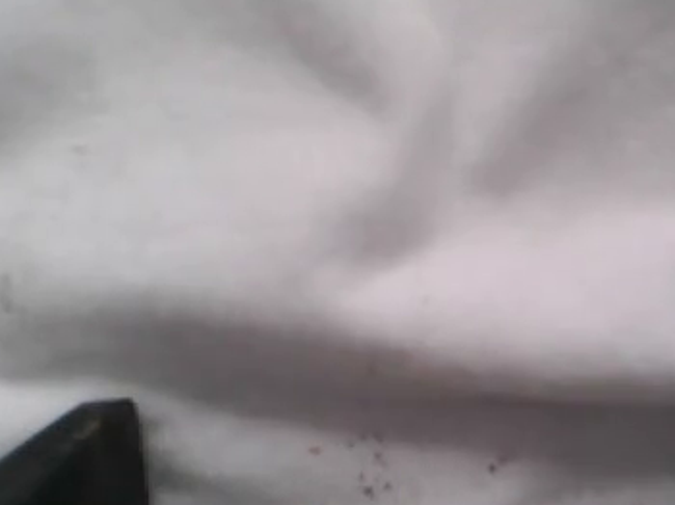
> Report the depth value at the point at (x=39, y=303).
110 millimeters
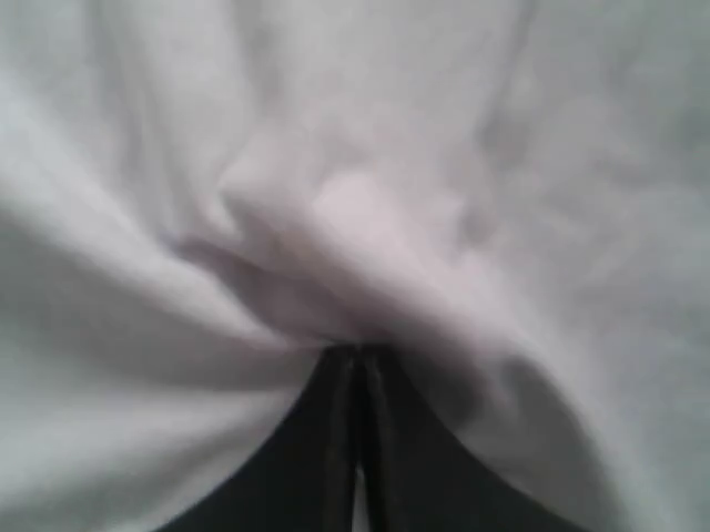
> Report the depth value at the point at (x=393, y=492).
66 millimeters
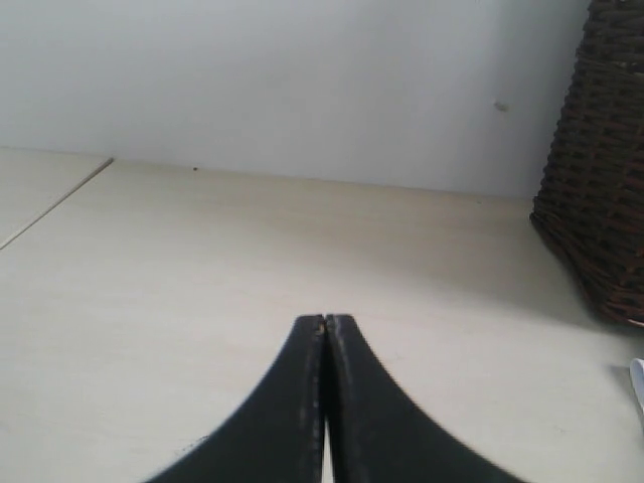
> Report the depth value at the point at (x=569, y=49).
583 millimeters
